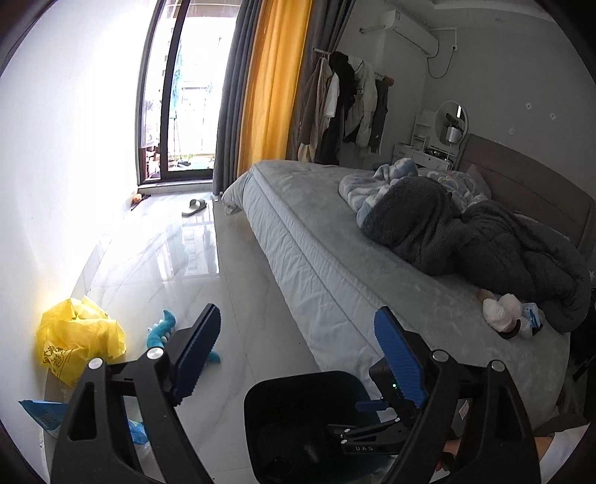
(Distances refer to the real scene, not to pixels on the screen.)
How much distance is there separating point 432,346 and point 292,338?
0.571 m

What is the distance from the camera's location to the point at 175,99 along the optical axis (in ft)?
4.924

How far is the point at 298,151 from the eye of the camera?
1795 mm

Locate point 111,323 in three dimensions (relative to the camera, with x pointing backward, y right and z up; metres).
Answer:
(-0.519, -0.588, -0.242)

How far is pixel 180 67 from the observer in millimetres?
1338

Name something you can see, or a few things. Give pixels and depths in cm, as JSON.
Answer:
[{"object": "grey blanket", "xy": [466, 238], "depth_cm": 37.1}]

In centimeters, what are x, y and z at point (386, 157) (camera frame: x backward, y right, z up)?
(-236.8, 103.3, 103.8)

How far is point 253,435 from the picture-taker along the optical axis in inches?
10.31

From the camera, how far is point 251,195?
39.51 inches

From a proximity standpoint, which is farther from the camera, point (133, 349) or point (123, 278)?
point (123, 278)

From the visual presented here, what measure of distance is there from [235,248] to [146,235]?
1.906 ft

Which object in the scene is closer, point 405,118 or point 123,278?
point 123,278

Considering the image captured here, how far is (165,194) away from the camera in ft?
5.654

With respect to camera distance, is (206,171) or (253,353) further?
(206,171)

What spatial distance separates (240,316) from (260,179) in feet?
1.877

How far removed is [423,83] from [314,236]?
2875mm

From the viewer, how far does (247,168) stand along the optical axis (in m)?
1.761

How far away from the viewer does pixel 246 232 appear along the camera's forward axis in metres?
1.354
